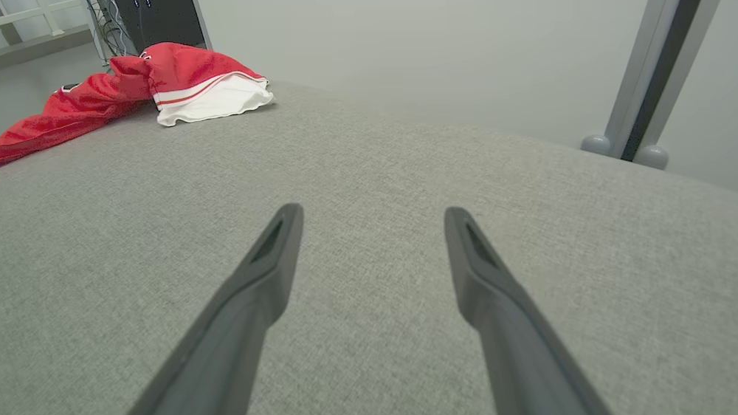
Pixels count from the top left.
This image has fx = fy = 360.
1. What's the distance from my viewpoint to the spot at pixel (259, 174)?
0.295m.
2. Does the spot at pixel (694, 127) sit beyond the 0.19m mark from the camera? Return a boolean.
True
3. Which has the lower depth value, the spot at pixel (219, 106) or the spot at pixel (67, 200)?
The spot at pixel (67, 200).
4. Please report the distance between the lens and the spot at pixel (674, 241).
0.209m.
